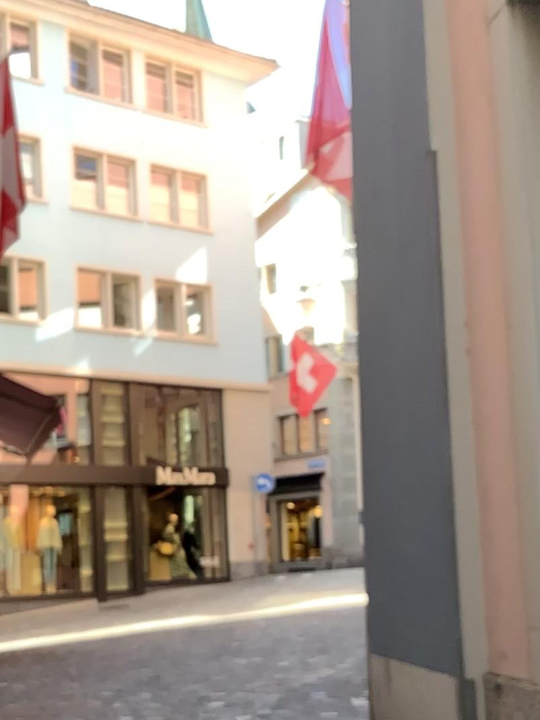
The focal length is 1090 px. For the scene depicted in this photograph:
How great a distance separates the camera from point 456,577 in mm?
3819

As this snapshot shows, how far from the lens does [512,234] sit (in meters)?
3.57

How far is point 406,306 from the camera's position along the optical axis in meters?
4.31

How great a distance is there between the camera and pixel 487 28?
380 centimetres

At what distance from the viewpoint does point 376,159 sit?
14.7ft

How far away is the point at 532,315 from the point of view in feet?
11.4

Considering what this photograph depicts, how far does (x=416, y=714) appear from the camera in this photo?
13.7ft

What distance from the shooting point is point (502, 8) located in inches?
146

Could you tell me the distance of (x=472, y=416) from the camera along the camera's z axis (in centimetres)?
384
